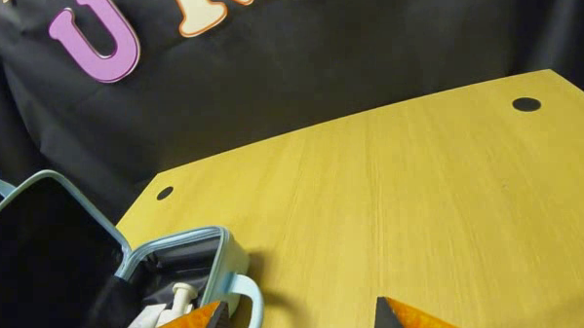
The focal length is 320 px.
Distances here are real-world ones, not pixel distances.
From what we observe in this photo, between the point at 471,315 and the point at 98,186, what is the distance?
0.992m

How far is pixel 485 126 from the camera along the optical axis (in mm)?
473

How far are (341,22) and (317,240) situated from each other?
0.494 m

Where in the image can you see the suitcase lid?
(33, 276)

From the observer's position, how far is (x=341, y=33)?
603 mm

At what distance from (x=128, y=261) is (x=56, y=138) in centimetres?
61.5

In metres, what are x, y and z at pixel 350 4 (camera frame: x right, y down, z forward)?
(0.119, -0.378, 0.561)

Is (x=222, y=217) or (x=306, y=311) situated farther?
(x=222, y=217)

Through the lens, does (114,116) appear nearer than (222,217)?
No

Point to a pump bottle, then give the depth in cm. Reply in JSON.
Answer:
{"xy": [176, 302], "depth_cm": 37.2}

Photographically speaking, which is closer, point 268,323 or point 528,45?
point 268,323

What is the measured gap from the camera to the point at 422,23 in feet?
1.832

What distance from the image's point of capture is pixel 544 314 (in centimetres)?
18.6

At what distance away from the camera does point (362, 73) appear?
650 mm

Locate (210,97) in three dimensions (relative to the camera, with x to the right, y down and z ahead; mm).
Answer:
(-197, -183, 721)

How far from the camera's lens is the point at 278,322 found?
32.5cm

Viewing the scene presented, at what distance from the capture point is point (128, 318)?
1.261 ft

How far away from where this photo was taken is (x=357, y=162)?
1.796 feet

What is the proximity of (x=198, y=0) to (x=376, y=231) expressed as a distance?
0.635 metres
